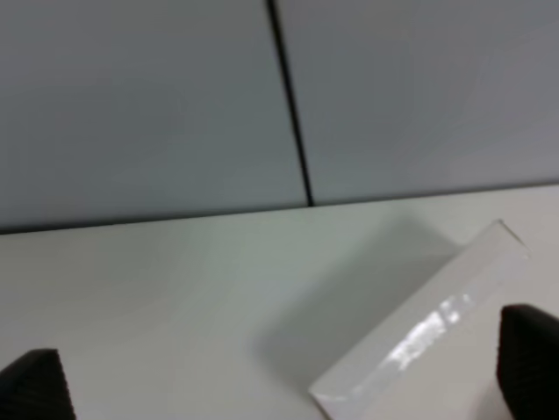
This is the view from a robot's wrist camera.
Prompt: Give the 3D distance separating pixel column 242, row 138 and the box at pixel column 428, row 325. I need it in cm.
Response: Straight line: 15.3 centimetres.

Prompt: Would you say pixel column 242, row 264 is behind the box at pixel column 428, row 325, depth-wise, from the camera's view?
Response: Yes.

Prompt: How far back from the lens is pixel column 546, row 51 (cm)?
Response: That's 27.1 centimetres.

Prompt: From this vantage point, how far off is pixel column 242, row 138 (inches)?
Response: Approximately 12.9 inches.

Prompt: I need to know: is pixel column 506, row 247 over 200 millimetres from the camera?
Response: Yes.

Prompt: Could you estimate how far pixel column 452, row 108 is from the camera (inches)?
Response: Roughly 12.2 inches from the viewpoint.

